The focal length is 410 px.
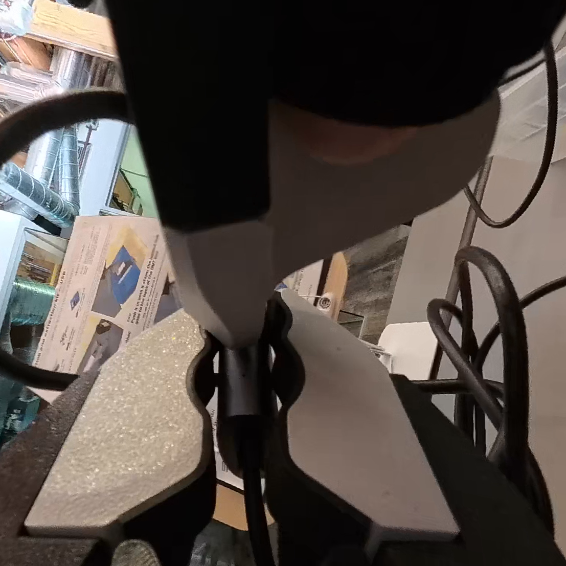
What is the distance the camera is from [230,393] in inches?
3.68

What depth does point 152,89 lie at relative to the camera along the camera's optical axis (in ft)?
0.140

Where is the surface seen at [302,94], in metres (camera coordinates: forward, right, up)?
(0.052, 0.002, 0.021)

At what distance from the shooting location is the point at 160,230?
1.722 feet

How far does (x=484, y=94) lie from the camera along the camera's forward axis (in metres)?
0.056

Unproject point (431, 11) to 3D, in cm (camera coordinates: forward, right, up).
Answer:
(4.8, 1.5, 2.7)

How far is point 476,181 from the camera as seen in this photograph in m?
0.513

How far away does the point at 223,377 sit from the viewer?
9.8cm

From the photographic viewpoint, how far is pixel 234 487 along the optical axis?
42.8cm

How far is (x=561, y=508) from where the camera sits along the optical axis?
264mm

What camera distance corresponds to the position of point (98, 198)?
398.0 centimetres

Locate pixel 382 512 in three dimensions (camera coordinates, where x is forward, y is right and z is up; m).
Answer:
(0.063, 0.015, -0.037)
